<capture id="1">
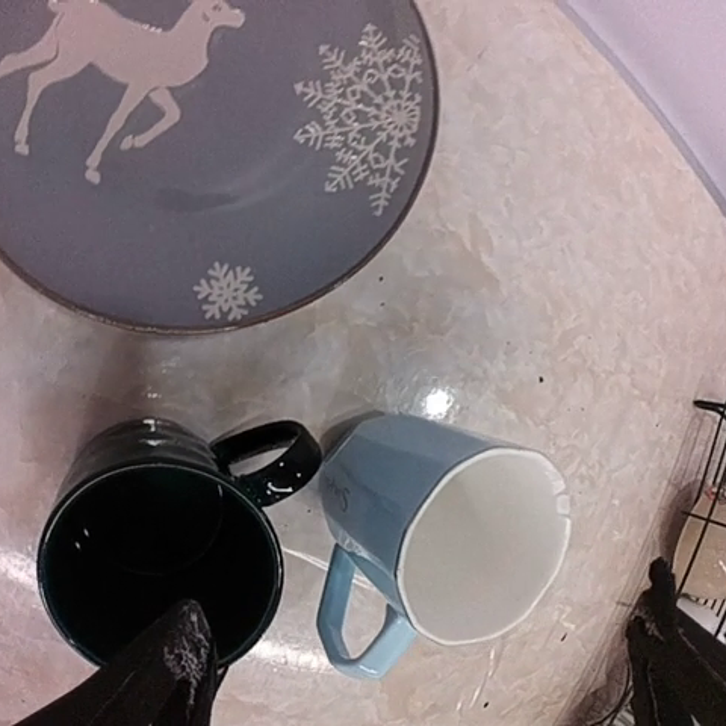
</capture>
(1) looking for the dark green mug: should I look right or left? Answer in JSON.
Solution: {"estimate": "left"}
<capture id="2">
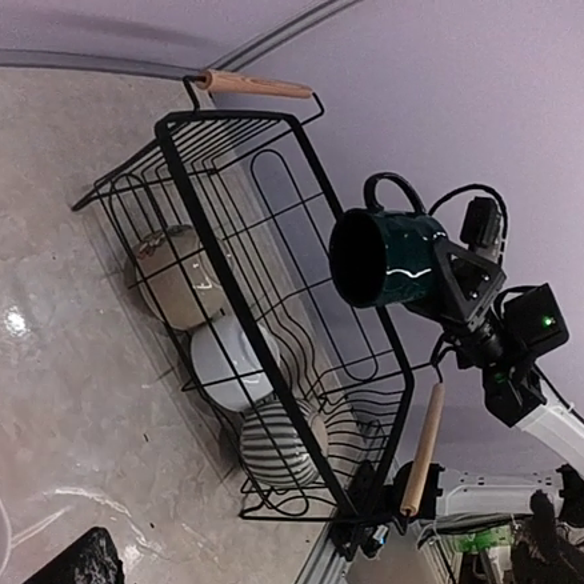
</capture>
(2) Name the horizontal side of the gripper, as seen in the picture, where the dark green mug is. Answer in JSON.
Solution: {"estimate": "right"}
